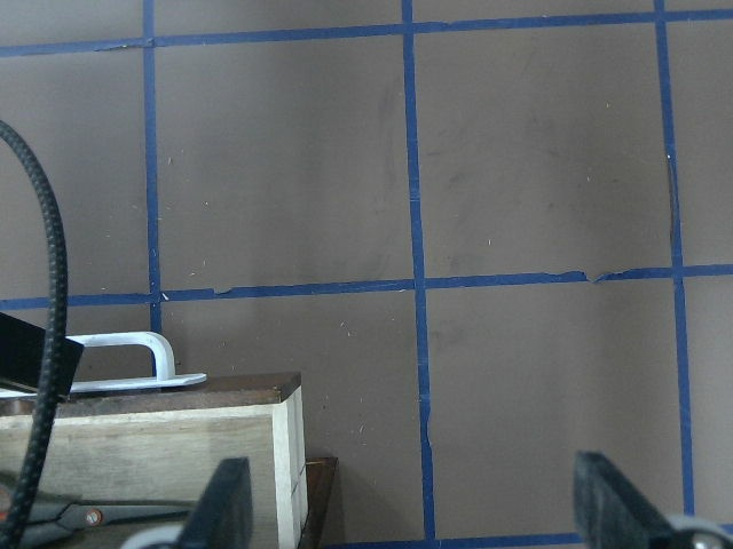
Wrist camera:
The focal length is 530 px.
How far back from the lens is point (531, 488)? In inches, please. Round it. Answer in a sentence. The z-distance from the camera to point (531, 488) is 19 in.
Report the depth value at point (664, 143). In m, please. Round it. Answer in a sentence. From where the picture was taken, point (664, 143) is about 0.49 m away.
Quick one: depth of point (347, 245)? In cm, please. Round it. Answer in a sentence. Point (347, 245) has a depth from the camera of 49 cm.
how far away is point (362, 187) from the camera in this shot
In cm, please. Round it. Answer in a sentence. The range from the camera to point (362, 187) is 49 cm.
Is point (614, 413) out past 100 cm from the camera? No.
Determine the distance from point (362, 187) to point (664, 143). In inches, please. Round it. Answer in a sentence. A straight line from point (362, 187) to point (664, 143) would be 11 in long.
